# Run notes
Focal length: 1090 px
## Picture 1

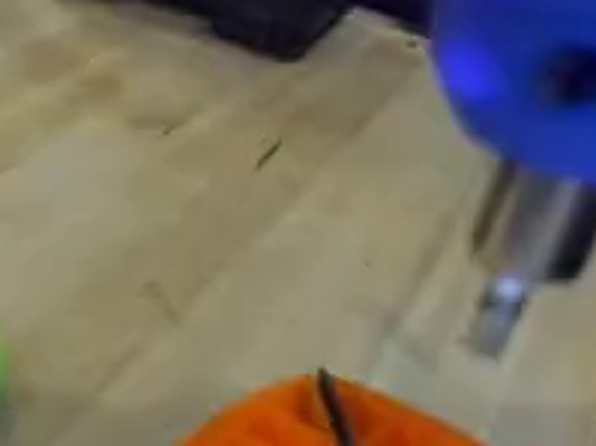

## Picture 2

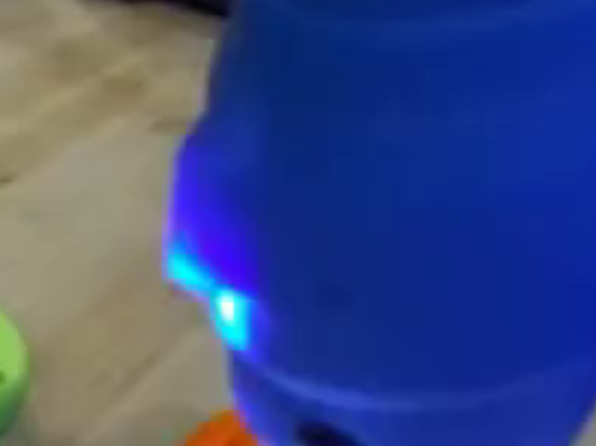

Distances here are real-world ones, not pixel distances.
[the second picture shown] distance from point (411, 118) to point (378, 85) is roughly 0.004 metres
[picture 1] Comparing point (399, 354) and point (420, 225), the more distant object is point (420, 225).
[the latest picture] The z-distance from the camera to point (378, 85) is 0.104 metres.
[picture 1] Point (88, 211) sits 0.578 metres from the camera.
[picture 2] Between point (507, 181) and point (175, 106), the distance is 0.636 metres.
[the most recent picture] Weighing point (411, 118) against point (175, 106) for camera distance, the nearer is point (411, 118).
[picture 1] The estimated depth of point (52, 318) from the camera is 0.480 metres.
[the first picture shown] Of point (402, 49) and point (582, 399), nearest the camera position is point (582, 399).
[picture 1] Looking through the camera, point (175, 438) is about 0.434 metres away.
